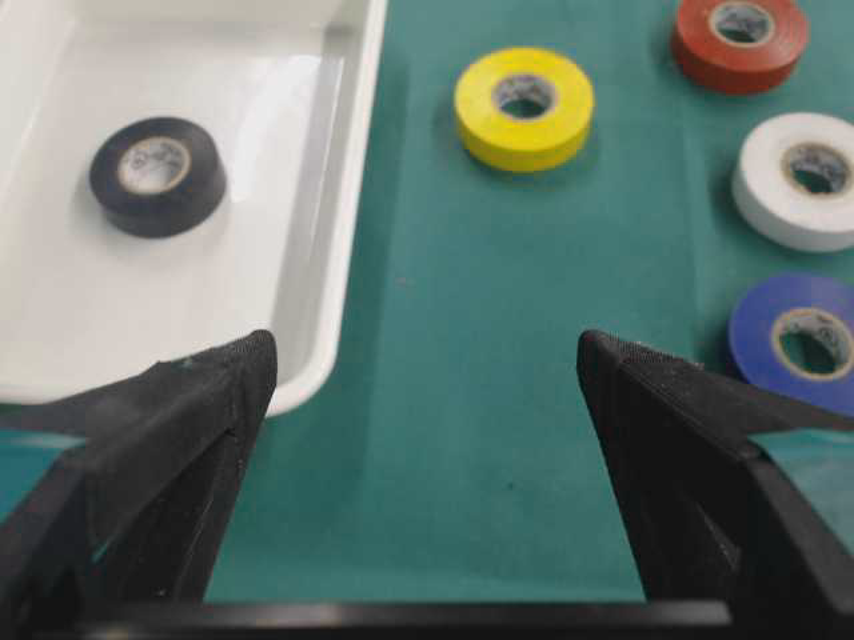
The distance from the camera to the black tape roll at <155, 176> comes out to 45.9 centimetres.
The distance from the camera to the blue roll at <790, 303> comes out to 39.4 centimetres.
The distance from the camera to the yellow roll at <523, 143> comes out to 44.7 centimetres.
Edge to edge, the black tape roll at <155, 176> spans 6.4 centimetres.
